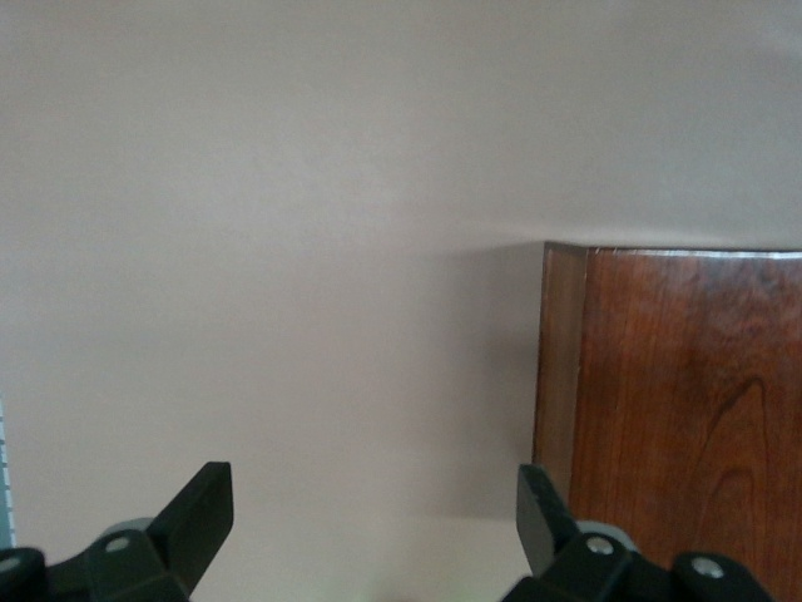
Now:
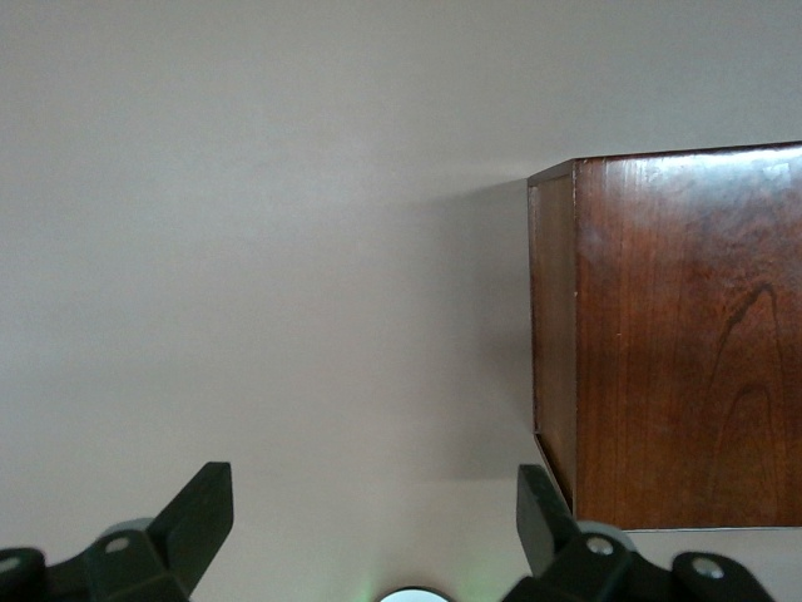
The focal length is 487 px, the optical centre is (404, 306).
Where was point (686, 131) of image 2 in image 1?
[698, 210]
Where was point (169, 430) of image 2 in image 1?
[184, 443]
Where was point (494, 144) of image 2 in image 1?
[515, 207]
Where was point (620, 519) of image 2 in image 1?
hidden
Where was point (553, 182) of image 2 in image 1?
[568, 255]
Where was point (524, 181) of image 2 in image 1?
[541, 243]
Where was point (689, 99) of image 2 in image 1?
[704, 182]
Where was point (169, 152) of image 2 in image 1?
[211, 185]
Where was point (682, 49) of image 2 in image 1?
[700, 135]
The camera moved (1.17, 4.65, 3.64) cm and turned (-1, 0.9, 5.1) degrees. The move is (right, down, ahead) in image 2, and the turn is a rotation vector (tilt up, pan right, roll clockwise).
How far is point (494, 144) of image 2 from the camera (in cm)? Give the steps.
Match in image 1: (515, 207)
Lens distortion: small
With the camera's turn undone = (515, 207) rotated by (1, -0.9, -5.1) degrees = (498, 189)
Shift in y = 189 − 144 = 45 px
Pixels from centre = 189 − 306 = -117 px
Depth = (focal length × move down − pixels from centre × move ahead) / shift = (487 × 4.65 − (-117) × 3.64) / 45 = (2264.55 − (-425.88)) / 45 = 2690.43 / 45 = 59.8 cm
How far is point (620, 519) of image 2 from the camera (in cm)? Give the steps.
Match in image 1: hidden, so can't triangulate
Depth by eye ≈ 45.1 cm
